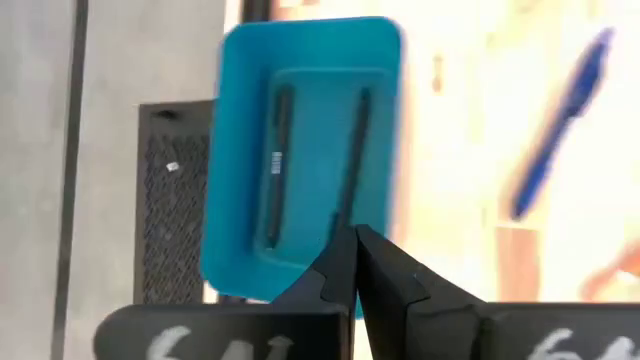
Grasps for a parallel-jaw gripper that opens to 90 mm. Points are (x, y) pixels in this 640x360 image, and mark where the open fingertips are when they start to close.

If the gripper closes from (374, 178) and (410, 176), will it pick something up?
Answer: Yes

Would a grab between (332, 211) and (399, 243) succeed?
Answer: No

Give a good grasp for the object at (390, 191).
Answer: [[376, 161], [412, 162]]

